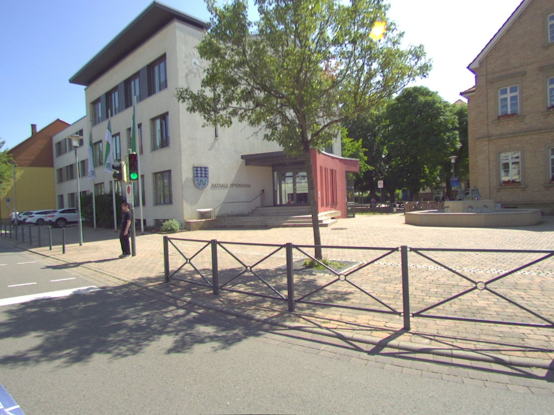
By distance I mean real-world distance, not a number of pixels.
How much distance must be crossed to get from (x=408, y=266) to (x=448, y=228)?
8524mm

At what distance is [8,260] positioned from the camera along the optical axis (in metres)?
11.0

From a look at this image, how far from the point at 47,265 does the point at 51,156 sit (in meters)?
42.3

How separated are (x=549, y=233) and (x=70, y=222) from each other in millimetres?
30776

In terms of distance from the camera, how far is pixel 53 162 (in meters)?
44.0

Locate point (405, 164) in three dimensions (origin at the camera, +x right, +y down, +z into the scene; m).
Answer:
(15.19, -4.94, 41.81)

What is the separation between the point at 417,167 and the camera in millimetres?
40011

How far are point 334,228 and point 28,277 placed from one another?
41.4ft

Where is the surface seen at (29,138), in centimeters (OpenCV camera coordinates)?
(-3138, -853, 4222)

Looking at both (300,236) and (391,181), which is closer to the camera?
(300,236)

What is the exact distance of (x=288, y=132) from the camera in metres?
7.55

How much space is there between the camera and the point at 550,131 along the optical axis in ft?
69.7

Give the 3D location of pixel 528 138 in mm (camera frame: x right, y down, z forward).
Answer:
(15323, -4100, 21954)

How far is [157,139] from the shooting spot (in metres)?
21.1

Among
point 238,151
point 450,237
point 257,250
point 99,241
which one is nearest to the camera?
point 257,250

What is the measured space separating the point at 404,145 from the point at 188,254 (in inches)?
1329

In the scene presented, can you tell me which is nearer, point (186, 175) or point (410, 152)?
point (186, 175)

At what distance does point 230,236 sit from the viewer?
50.7ft

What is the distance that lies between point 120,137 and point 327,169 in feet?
47.9

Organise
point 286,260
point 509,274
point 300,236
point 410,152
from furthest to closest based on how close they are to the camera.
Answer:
point 410,152, point 300,236, point 286,260, point 509,274

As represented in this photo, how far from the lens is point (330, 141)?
7.99 m

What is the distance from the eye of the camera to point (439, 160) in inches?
1574

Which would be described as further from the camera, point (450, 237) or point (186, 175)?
point (186, 175)
